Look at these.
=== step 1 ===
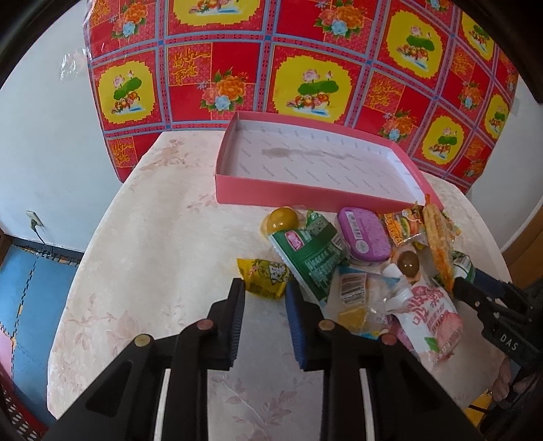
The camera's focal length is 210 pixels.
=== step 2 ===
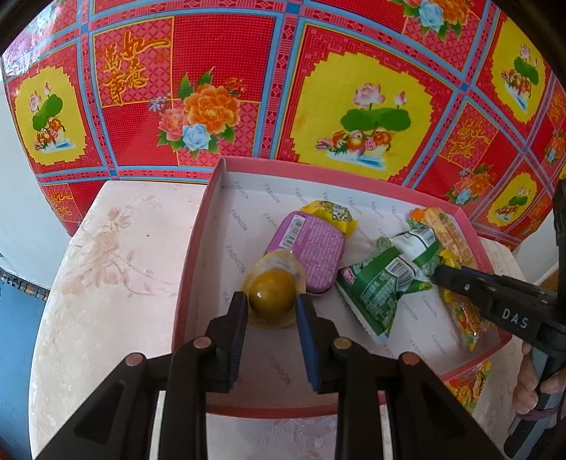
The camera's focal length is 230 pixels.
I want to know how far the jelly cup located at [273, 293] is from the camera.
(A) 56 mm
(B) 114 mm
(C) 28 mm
(B)
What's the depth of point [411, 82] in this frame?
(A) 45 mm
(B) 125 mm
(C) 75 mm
(B)
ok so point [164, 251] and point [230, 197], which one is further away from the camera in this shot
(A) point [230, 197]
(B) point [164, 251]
(A)
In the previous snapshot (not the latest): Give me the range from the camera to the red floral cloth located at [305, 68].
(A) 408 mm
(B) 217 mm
(B)
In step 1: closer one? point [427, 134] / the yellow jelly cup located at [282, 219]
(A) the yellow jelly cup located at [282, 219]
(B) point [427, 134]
(A)
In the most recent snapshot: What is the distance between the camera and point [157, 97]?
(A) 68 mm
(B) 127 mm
(B)
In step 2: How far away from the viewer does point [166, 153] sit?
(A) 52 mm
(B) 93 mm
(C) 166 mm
(C)
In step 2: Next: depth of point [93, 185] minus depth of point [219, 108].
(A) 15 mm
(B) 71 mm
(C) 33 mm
(C)
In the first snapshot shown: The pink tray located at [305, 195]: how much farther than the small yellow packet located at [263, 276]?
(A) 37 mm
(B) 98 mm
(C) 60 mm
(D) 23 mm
(C)
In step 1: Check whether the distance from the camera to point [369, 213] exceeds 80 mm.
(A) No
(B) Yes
(B)
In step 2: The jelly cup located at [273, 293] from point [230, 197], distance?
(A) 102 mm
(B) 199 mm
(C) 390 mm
(A)
